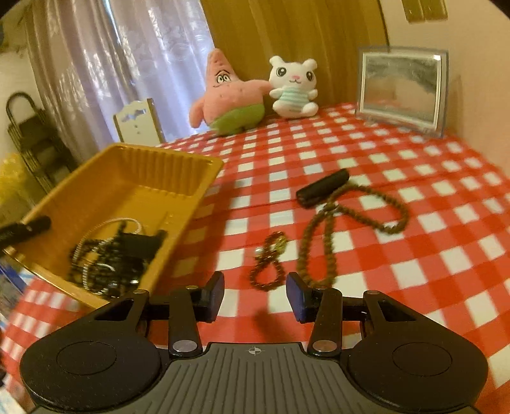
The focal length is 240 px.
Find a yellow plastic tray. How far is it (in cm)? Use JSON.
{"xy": [153, 178], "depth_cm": 36.9}
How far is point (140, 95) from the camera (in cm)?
137.4
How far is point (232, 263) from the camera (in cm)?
24.0
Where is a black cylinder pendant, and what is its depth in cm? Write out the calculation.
Location: (322, 188)
Endpoints: (319, 179), (328, 197)
Size in the image = √((328 − 319)² + (197 − 179)²) = 20 px
Real size ≈ 2.4 cm
Depth = focal length × real size ÷ size in the image = 240 × 2.4 ÷ 20 = 28.8 cm
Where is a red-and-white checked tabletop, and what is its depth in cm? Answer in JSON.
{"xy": [414, 254], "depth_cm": 18.1}
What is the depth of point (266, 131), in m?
0.55
